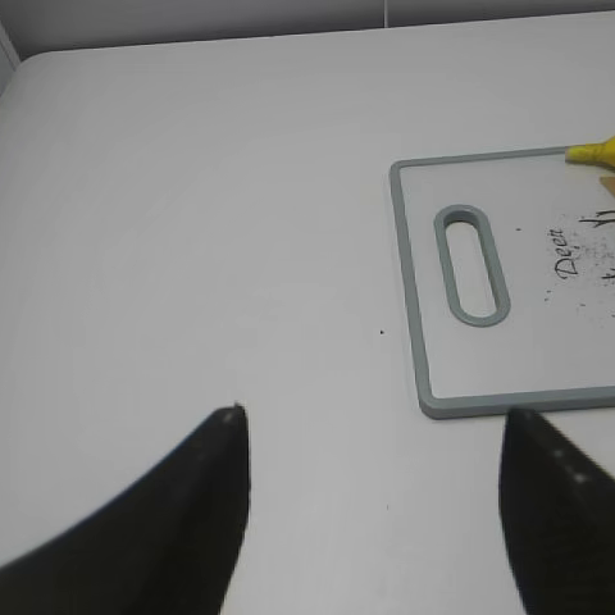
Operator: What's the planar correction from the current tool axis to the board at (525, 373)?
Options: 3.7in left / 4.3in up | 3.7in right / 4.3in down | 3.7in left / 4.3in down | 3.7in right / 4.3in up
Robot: 3.7in right / 4.3in down
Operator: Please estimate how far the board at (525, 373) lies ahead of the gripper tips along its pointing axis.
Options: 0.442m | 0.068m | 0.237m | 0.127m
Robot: 0.237m
